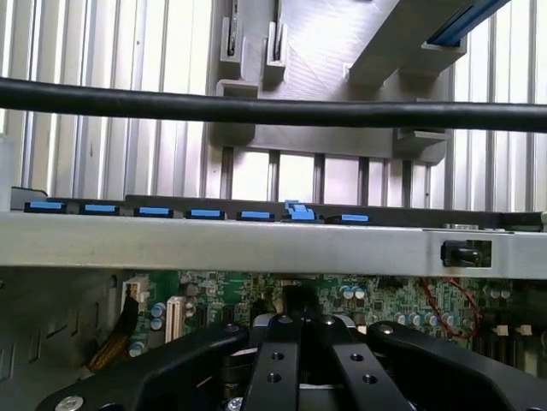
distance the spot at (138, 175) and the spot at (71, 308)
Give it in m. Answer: approx. 0.125 metres
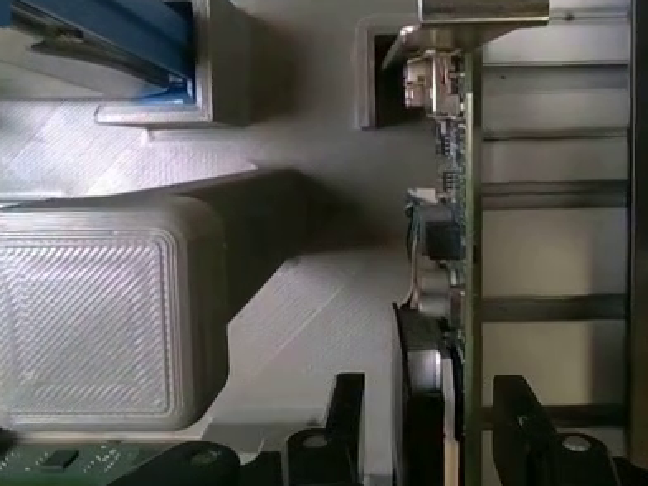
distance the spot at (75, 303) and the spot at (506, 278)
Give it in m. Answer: approx. 0.170 metres
